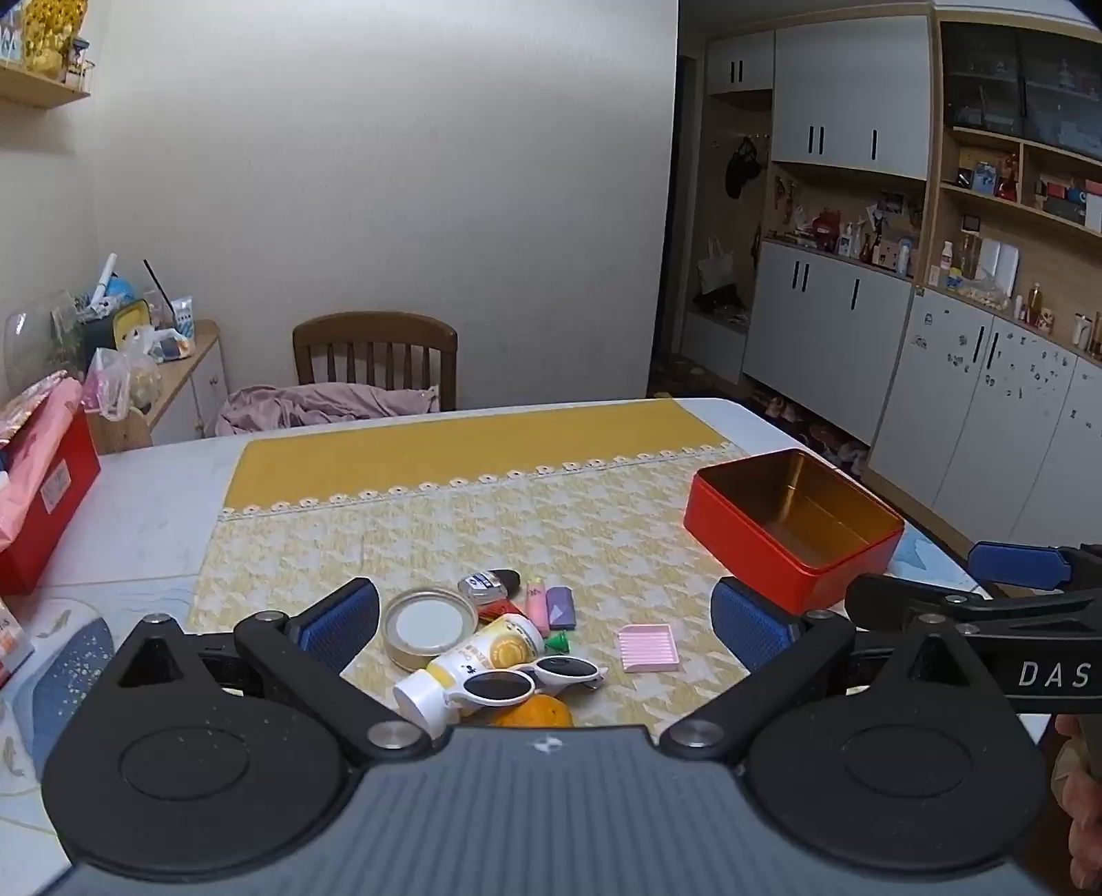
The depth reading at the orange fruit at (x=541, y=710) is twenty-eight centimetres.
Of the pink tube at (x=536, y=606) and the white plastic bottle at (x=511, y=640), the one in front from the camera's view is the white plastic bottle.
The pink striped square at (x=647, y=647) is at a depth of thirty-nine centimetres.
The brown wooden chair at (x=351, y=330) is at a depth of one hundred twenty centimetres.
